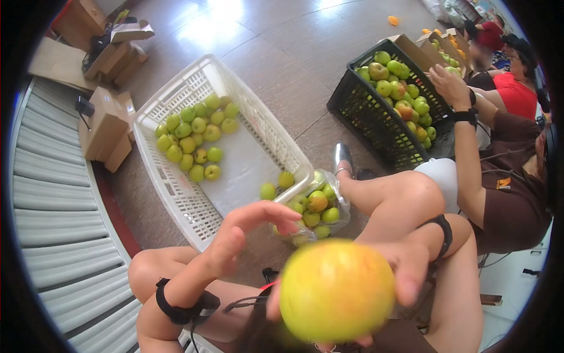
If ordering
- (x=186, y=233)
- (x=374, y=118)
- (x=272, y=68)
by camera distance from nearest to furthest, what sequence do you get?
(x=186, y=233), (x=374, y=118), (x=272, y=68)

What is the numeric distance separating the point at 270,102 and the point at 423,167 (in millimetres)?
637

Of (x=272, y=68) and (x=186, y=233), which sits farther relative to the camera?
(x=272, y=68)

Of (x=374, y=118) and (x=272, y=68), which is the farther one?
(x=272, y=68)

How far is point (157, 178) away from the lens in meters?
0.42

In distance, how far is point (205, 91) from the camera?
61.9cm

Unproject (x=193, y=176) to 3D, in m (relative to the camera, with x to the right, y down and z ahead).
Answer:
(-0.353, 0.024, 0.644)

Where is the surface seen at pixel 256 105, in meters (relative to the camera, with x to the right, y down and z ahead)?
(-0.075, -0.174, 0.458)

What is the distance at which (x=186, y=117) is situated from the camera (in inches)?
22.93

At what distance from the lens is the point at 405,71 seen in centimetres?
50.8

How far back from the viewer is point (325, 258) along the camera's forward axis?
2.94 inches

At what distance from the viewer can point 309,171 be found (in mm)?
426

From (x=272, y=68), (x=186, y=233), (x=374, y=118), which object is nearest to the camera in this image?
(x=186, y=233)

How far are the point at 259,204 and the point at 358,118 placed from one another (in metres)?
0.62

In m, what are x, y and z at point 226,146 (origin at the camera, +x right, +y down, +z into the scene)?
(-0.228, -0.095, 0.686)

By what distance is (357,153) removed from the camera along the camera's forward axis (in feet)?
2.38

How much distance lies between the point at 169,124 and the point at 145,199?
405 mm

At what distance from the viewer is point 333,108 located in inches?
28.26

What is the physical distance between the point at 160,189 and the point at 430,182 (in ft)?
1.98

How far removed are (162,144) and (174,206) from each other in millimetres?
246

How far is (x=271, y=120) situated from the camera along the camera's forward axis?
43.8 cm

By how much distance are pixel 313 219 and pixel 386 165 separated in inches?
16.29
